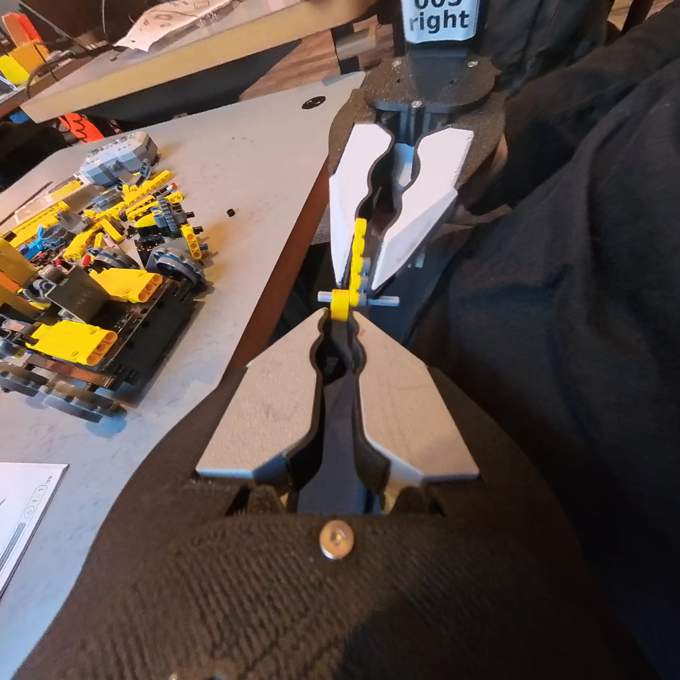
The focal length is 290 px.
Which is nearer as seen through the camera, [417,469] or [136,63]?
[417,469]

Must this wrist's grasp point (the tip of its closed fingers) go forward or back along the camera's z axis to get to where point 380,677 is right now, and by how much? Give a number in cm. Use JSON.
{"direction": "back", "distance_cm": 11.5}

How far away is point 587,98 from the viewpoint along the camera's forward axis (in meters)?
0.203

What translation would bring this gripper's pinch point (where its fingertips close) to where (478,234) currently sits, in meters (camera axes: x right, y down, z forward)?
(0.095, -0.058, 0.043)

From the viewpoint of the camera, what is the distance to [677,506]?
0.250 ft

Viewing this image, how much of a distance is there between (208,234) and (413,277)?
0.205 metres

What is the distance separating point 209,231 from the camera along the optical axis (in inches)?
11.23

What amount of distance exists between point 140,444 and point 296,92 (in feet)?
1.674

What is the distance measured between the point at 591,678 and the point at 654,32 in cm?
34.7

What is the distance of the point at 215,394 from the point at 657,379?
13.2 cm

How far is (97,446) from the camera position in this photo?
0.181m

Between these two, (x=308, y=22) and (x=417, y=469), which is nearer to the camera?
(x=417, y=469)

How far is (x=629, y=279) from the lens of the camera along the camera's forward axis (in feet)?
0.291

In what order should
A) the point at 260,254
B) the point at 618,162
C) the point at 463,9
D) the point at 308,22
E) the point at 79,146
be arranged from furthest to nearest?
the point at 79,146 > the point at 308,22 > the point at 260,254 > the point at 463,9 > the point at 618,162

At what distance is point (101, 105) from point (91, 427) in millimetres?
723

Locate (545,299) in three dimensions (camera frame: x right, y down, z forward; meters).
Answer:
(0.080, -0.016, 0.112)

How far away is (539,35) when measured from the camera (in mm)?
558

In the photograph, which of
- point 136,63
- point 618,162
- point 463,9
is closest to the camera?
point 618,162

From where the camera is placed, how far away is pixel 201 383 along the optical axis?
186mm

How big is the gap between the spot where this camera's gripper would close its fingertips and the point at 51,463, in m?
0.210

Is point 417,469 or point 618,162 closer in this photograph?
point 417,469

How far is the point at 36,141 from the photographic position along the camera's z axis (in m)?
1.700

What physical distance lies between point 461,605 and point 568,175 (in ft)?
0.546

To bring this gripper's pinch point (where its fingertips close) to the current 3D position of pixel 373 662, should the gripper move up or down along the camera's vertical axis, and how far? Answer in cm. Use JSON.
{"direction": "down", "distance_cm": 5.8}

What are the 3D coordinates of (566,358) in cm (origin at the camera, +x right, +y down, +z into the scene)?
(7.4, 0.6, 9.4)

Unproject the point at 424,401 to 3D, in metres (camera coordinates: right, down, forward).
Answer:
(0.024, 0.018, 0.083)

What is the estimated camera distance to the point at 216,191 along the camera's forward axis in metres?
0.329
